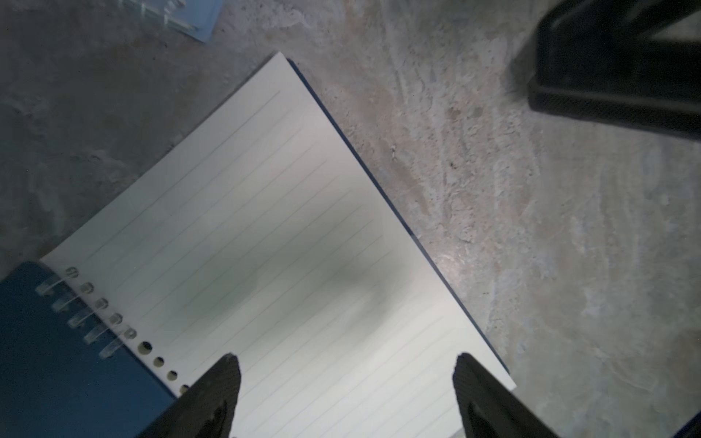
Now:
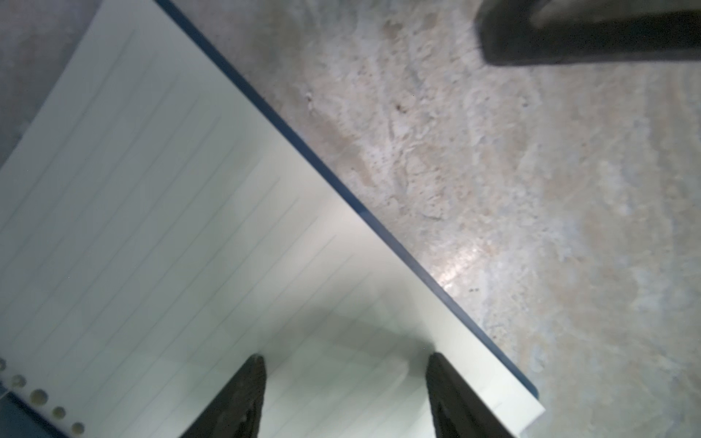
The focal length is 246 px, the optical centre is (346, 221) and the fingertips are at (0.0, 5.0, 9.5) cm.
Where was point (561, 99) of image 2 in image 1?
[552, 174]
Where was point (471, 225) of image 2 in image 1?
[488, 248]
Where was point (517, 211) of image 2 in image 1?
[518, 243]
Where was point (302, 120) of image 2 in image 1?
[386, 163]
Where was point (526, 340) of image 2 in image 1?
[515, 331]
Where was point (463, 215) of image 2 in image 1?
[484, 241]
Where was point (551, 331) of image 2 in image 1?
[531, 326]
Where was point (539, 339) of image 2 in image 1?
[523, 331]
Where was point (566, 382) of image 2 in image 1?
[538, 362]
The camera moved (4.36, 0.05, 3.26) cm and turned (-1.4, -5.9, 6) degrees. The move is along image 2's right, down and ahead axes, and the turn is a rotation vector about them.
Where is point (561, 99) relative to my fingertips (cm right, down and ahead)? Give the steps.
Match in image 1: (552, 174)
Lens distortion: small, but non-square pixels can throw off triangulation
Depth ~ 8.0 cm
Right of the camera ~ 7.0 cm
Down from the camera ~ -3.7 cm
Offset = (right, down, depth) - fingertips = (7.0, -3.7, 8.0) - (0.0, 5.0, 9.5) = (7.0, -8.7, -1.5) cm
Between the fingers? no
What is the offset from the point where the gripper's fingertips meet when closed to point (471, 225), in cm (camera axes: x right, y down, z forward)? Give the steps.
Match in image 1: (488, 248)
Lens distortion: small
Without the rotation = (488, 248) rotated by (1.4, 5.9, -6) degrees = (526, 226)
Parallax in x = 526 - 471 = 55 px
Pixels from centre = 526 - 346 = 180 px
Depth = (focal length * move right - pixels from centre * move ahead) / parallax = (246 * 4.36 - 180 * 3.26) / 55 = (1072.56 - 586.8) / 55 = 485.76 / 55 = 8.8 cm
Right of the camera = (x - centre x) * depth / focal length = (471 - 346) * 8.8 / 246 = 4.5 cm
Down from the camera = (y - centre y) * depth / focal length = (225 - 221) * 8.8 / 246 = 0.1 cm
Offset = (right, down, depth) - fingertips = (4.5, 0.1, 8.8) - (0.0, 5.0, 9.5) = (4.5, -4.9, -0.7) cm
Between the fingers? no
